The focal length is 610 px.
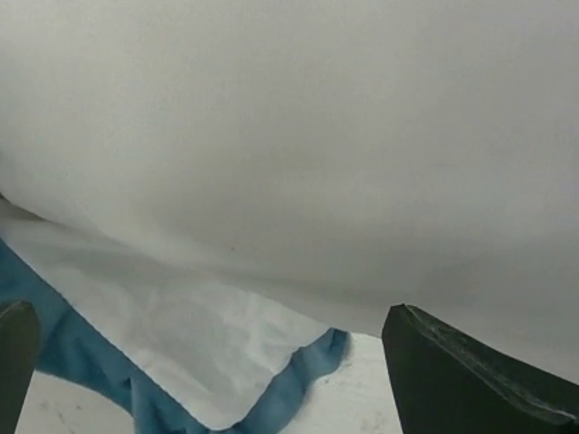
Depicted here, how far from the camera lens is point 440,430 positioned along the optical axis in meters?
0.12

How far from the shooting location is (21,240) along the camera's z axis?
259 millimetres

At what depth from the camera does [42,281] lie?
10.29 inches

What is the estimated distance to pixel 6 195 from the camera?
25.9 cm

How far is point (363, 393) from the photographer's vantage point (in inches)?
13.84

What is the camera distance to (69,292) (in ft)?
0.86

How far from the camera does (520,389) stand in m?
0.09

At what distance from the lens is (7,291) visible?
0.26 m

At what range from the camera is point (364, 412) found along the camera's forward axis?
35.3cm
